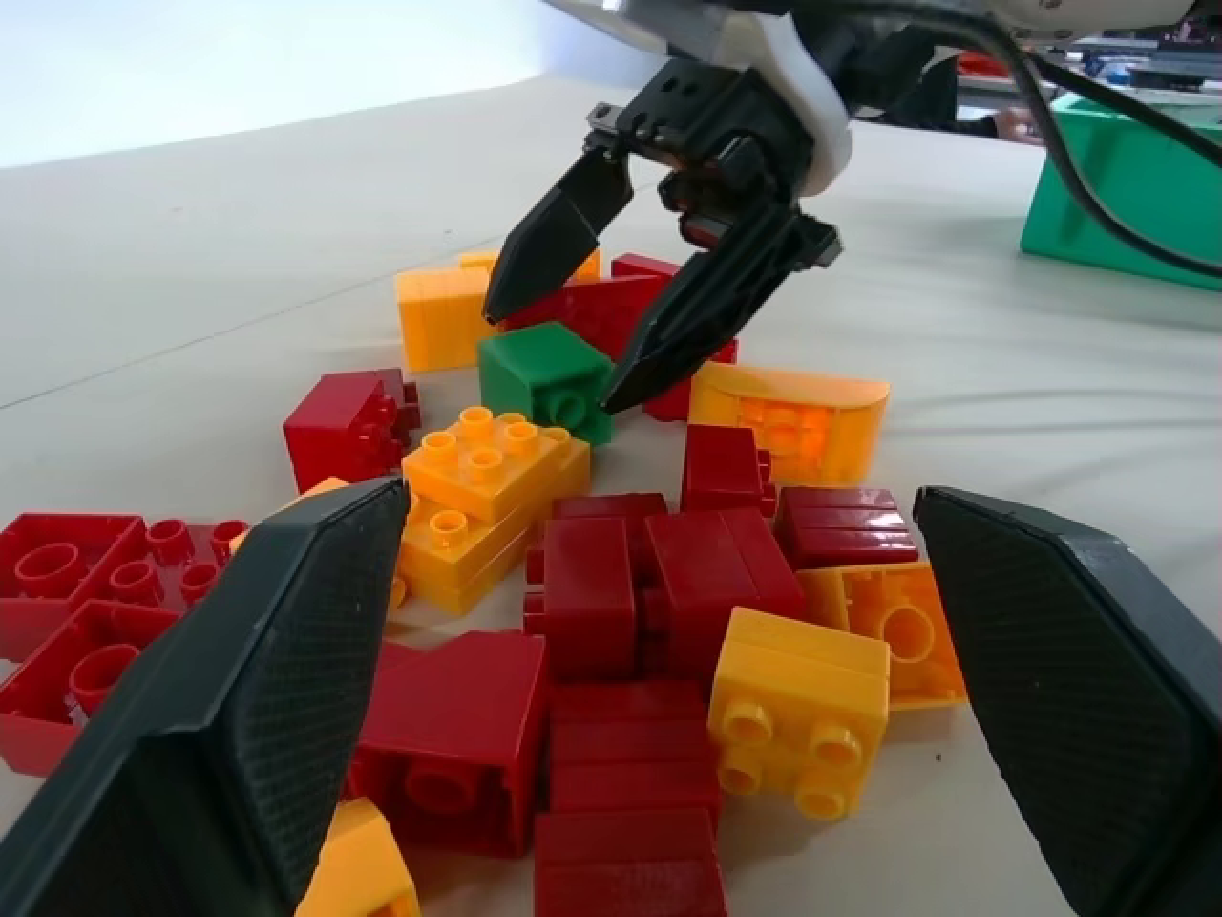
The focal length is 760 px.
Switching sharp focus from the green block at (541, 373) to the yellow brick at (799, 688), should the focus distance move nearer or farther?
nearer
If someone looks at a mirrored copy of this photo, which side, right or left, should they search for the yellow brick at (799, 688)?
left
If the rule is 'grab the green block at (541, 373) unless it is closer to the camera than the yellow brick at (799, 688)', should the green block at (541, 373) be grabbed?
yes
If you sort the green block at (541, 373) and the yellow brick at (799, 688) by x ascending, which is at index 0, the yellow brick at (799, 688) or the green block at (541, 373)?
the green block
If rows were numbered upward starting from the bottom edge, which of the green block at (541, 373) or the yellow brick at (799, 688) would be in a higher-numbered row?
the green block
